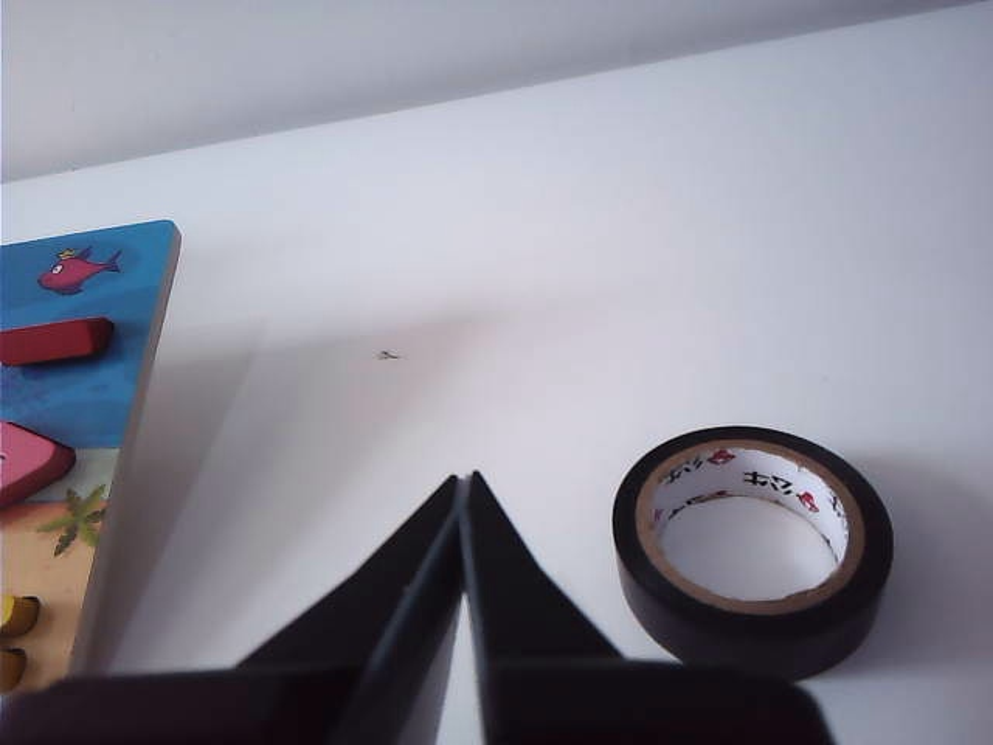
Query: how much do i slide the jaws over and up or down so they're lined up on the black tape roll at <795, 635>
Reply in plain English.
Result: That's 2.6 inches to the right and 1.2 inches down.
